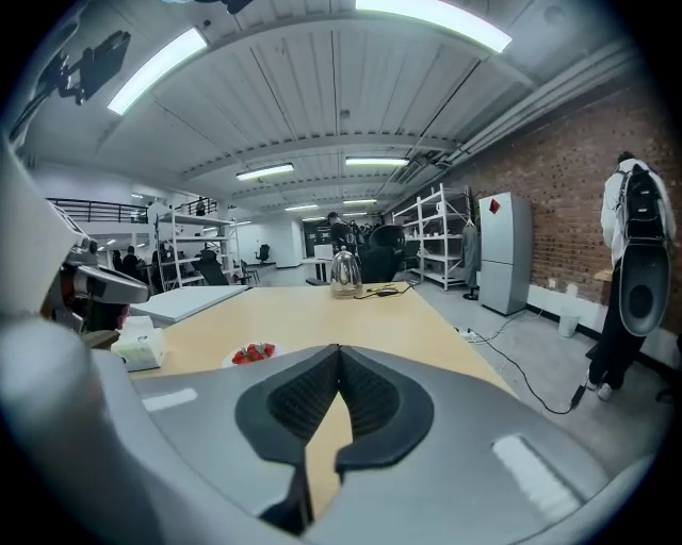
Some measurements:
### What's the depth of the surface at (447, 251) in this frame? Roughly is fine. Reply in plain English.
The camera sees the surface at (447, 251) at a depth of 9 feet.

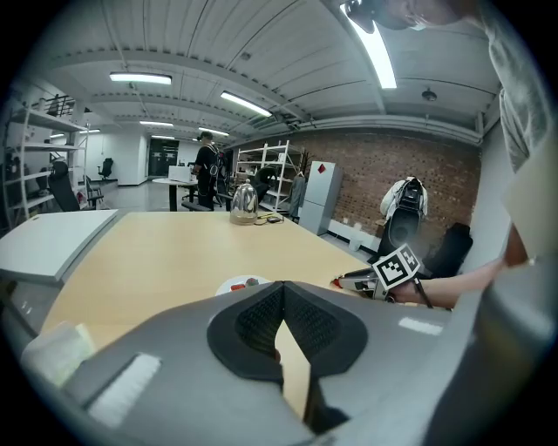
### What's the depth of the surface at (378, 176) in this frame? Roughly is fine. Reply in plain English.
The camera sees the surface at (378, 176) at a depth of 7 feet.

